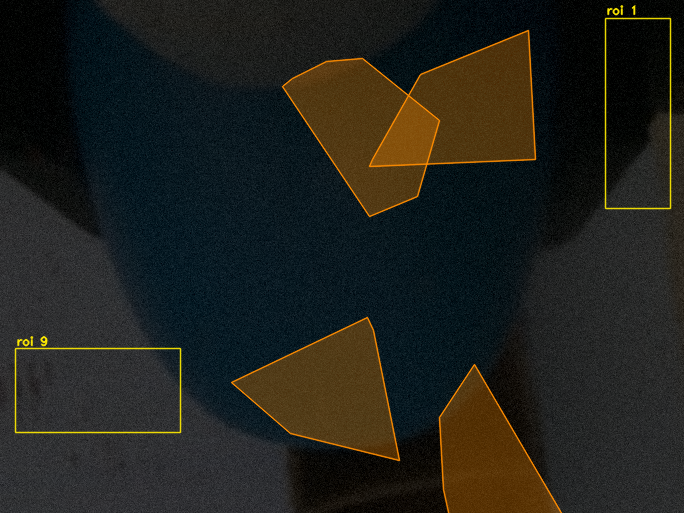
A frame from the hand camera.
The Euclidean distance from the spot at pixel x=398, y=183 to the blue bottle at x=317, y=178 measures 0.009 meters.
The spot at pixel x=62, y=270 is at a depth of 0.439 meters.
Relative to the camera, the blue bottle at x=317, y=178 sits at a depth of 0.070 meters.
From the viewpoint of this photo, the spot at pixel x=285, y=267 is 0.075 meters away.
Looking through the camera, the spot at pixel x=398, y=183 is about 0.070 meters away.
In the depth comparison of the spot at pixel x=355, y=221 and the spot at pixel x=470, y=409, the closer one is the spot at pixel x=355, y=221.
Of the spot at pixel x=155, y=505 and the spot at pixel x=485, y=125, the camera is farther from the spot at pixel x=155, y=505.
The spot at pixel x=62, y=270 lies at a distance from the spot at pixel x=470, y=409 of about 0.286 meters.
